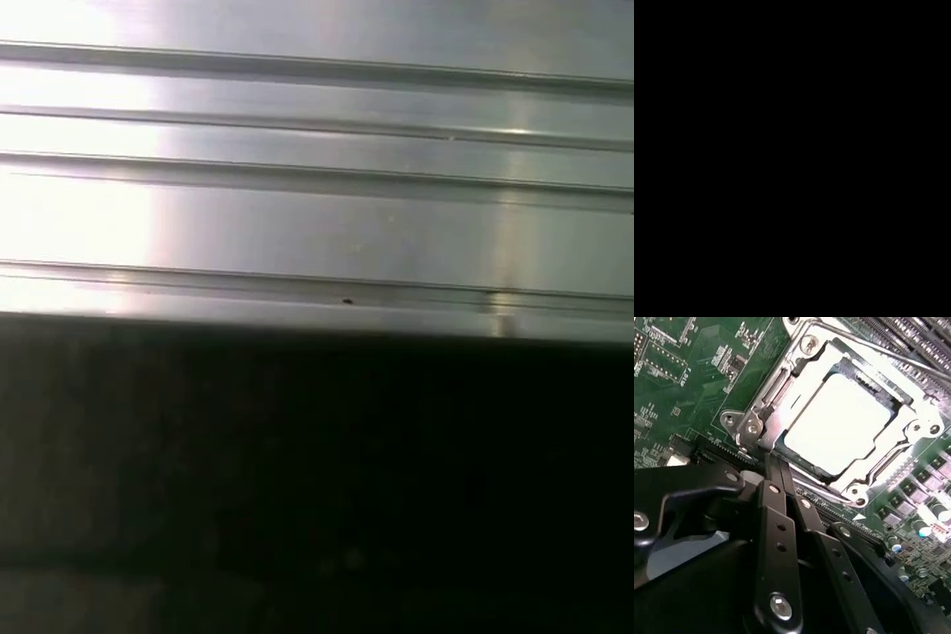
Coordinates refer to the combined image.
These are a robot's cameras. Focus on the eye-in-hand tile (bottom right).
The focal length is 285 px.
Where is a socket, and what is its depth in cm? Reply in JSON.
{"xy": [846, 417], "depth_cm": 13.9}
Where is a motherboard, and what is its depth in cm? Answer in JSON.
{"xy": [652, 389], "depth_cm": 14.3}
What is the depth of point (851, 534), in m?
0.12
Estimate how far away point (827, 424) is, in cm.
14.1
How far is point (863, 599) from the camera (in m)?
0.08
